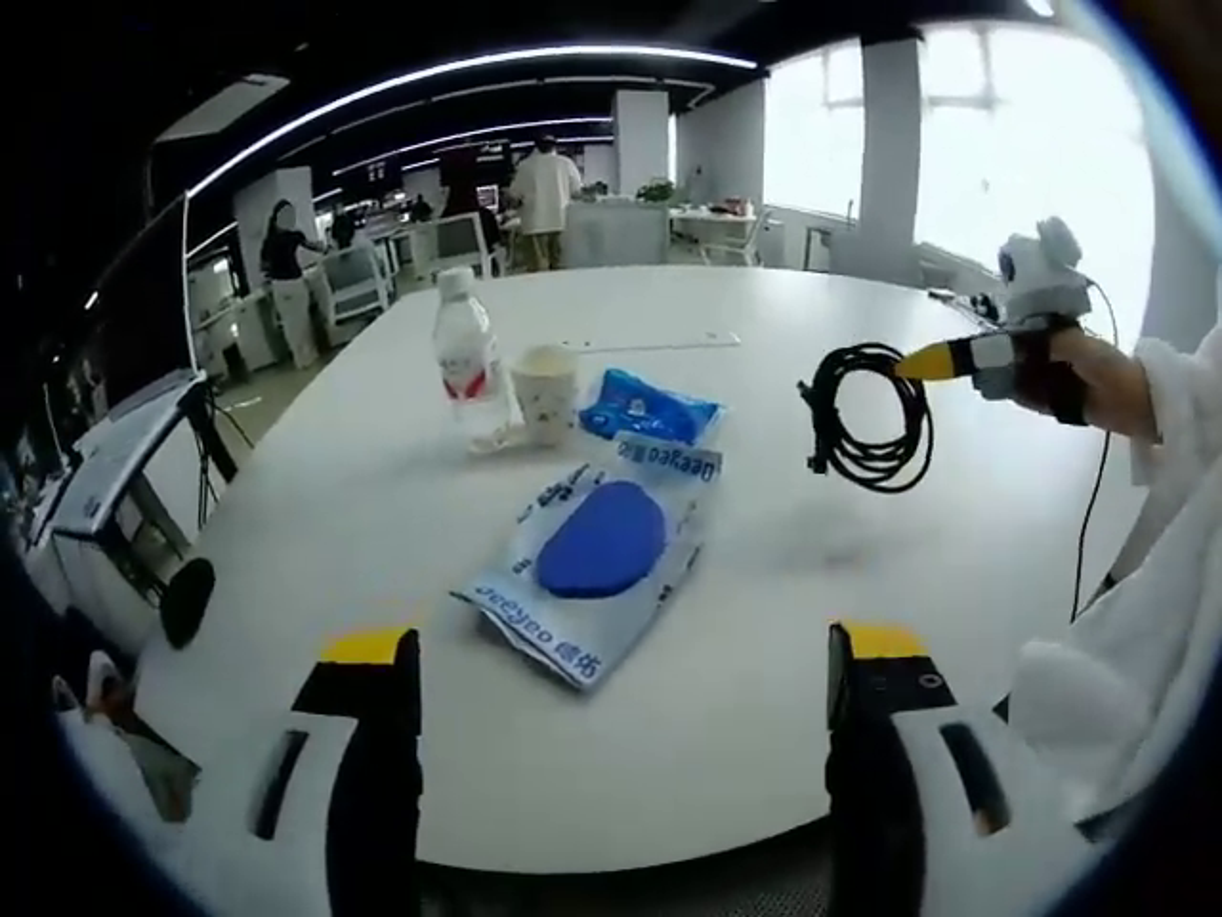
Identify the smaller blue packet and give its position relative to the camera as x, y, z in cm, using the axes x right, y down, z forward.
=> (2.7, -4.8, 41.0)
where is the thin white strip relative to the camera? answer as x, y, z in cm, using x right, y down, z forward.
=> (4.5, -15.9, 58.0)
Give me the signed offset of the paper cup from the camera along each of the axes x right, y down, z forward, in cm.
=> (-6.6, -5.9, 34.1)
x, y, z in cm of the plastic bottle relative to the camera (x right, y down, z forward)?
=> (-13.5, -8.4, 31.7)
